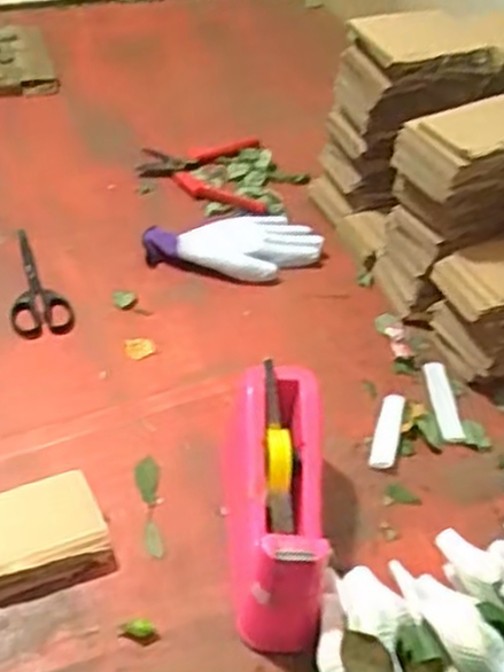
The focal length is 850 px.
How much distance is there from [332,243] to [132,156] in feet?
0.98

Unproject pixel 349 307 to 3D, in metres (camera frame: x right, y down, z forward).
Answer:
(0.108, -0.032, 0.961)

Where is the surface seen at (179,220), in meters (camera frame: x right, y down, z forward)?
(-0.088, -0.140, 1.022)

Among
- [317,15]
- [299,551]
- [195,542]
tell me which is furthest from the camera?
[317,15]

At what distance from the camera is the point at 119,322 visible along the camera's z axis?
90.2 centimetres

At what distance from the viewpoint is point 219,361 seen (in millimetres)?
884

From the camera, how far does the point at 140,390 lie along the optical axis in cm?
84.6

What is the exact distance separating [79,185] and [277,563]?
60.1cm

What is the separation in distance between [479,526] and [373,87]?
46.6 cm

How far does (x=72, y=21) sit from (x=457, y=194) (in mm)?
801

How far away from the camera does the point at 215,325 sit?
0.92 meters

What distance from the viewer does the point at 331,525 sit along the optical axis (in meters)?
0.79

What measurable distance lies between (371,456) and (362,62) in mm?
432

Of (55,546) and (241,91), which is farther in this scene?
(241,91)

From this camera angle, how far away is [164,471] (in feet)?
2.58

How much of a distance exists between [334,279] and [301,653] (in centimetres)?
44.3

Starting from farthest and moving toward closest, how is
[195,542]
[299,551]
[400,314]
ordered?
[400,314] → [195,542] → [299,551]

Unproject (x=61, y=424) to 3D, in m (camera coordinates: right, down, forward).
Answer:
(-0.181, 0.084, 0.804)

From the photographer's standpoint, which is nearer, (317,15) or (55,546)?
(55,546)

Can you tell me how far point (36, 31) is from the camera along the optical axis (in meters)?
1.25

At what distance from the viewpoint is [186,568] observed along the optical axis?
71.4cm

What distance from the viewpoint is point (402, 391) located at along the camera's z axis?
2.910 feet

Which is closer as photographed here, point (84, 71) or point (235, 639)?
point (235, 639)
